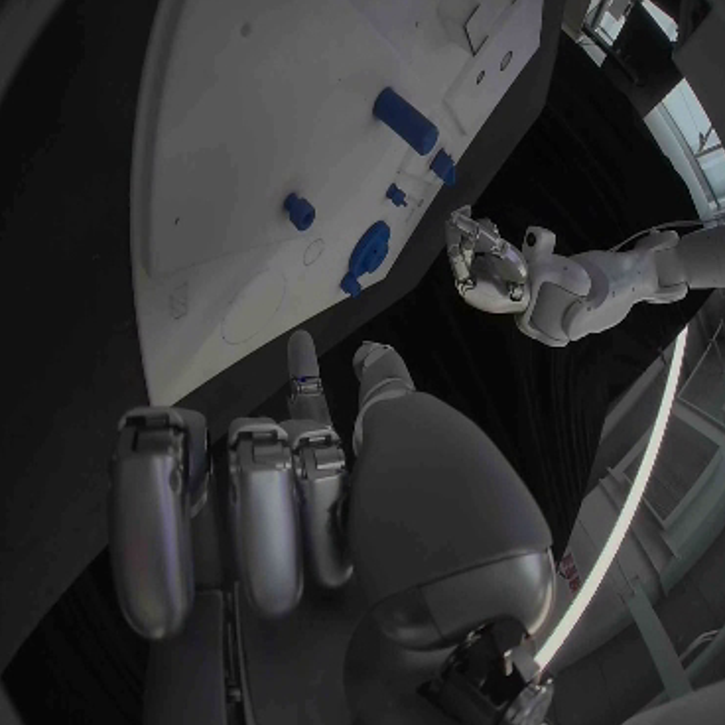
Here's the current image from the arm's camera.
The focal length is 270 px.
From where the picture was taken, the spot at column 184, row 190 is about 8.1 cm away.
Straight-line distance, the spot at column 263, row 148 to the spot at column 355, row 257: 18.6 cm.
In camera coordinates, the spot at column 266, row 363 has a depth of 30.1 cm.
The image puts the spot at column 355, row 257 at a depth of 28.0 cm.
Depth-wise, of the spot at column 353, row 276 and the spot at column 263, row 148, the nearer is the spot at column 263, row 148.
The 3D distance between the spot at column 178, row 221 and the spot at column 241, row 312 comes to 10.3 cm.
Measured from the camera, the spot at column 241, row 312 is 18.8 cm away.
